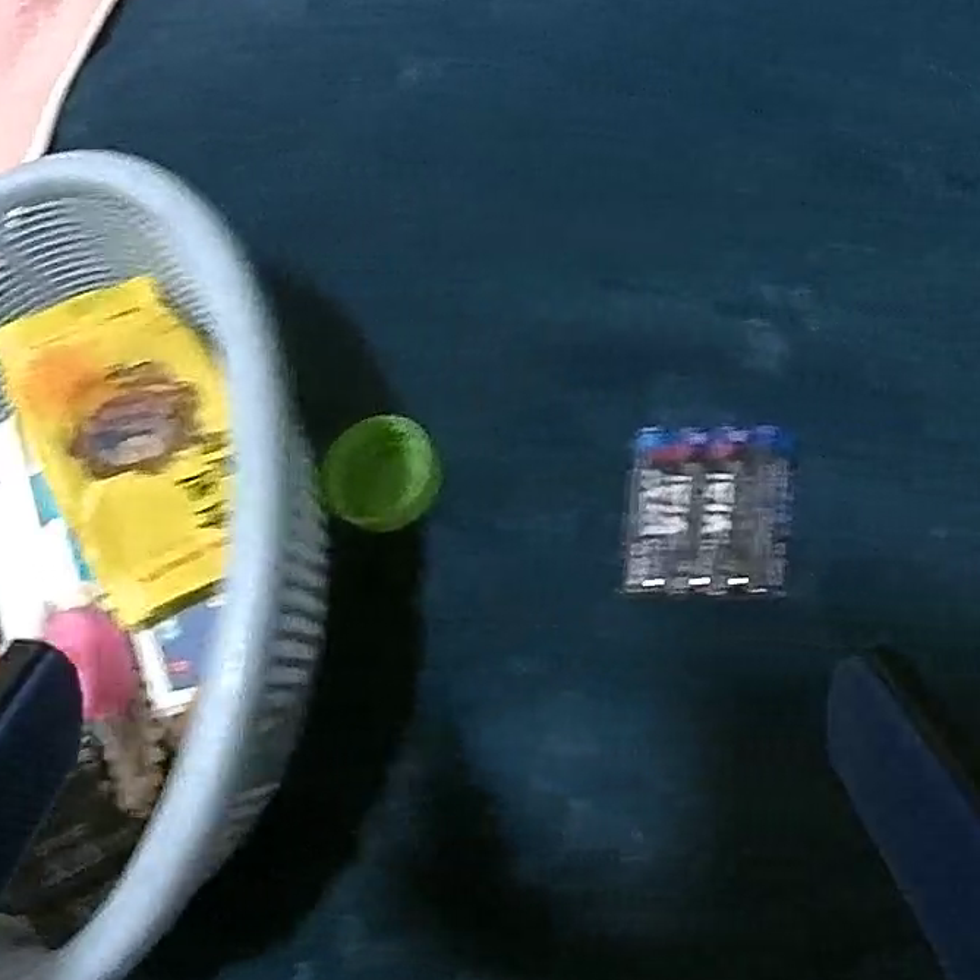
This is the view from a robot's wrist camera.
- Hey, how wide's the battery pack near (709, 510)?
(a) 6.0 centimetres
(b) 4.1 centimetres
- (b)
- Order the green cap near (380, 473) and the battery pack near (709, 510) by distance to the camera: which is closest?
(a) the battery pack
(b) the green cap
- (a)
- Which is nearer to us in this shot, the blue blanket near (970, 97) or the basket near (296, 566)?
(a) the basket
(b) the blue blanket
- (a)
